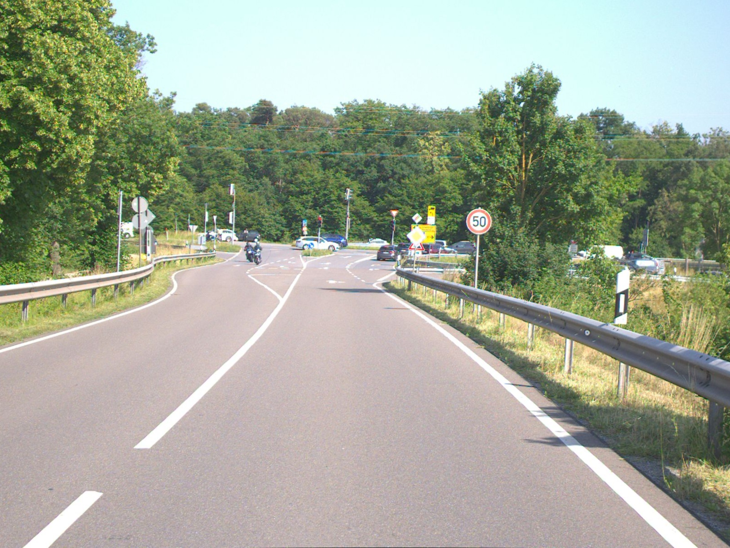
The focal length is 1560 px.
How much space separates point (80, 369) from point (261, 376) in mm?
2204

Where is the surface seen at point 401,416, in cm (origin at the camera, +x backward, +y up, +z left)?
(-1386, -126, -32)

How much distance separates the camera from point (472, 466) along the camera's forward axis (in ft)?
35.5

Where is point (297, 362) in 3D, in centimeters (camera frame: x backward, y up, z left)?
(-1998, -112, 86)

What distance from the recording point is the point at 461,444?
12.0 m

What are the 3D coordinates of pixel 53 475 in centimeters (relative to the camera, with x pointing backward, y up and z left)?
(-1026, -131, 204)

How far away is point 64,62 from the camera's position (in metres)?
35.8

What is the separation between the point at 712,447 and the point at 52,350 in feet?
41.4

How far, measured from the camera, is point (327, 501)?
938 centimetres

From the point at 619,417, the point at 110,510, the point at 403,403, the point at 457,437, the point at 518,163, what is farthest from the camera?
the point at 518,163

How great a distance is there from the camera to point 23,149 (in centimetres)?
3657

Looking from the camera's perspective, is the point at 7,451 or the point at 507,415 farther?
the point at 507,415

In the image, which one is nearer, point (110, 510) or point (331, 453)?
point (110, 510)

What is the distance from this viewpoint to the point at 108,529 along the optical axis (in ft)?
27.3

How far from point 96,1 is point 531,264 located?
1604 cm

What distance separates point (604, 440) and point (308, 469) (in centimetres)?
288

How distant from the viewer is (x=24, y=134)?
119ft

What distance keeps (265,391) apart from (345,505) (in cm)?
700

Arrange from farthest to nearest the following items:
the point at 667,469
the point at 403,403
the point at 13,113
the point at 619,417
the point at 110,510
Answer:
the point at 13,113 > the point at 403,403 > the point at 619,417 > the point at 667,469 > the point at 110,510

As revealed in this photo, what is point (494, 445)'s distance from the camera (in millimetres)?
11926

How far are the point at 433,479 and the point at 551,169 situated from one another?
1534 inches

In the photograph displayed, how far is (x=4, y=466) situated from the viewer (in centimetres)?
1061

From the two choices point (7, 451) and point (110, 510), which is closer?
point (110, 510)
